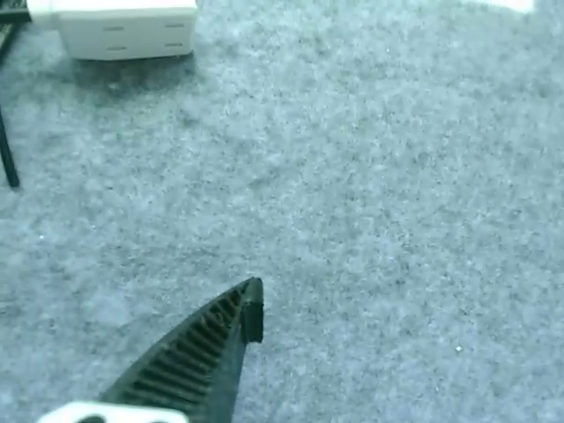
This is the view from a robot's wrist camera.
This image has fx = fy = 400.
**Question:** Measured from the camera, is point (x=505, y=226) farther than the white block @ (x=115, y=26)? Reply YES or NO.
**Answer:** YES

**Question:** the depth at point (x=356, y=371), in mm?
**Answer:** The camera is 148 millimeters from point (x=356, y=371).

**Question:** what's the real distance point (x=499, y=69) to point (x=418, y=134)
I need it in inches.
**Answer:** roughly 2.3 inches

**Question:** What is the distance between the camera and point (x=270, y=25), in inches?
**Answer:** It's 7.0 inches away.

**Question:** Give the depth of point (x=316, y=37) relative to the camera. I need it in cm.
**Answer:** It's about 18.1 centimeters away.

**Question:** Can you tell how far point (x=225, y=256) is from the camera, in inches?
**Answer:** About 5.9 inches.

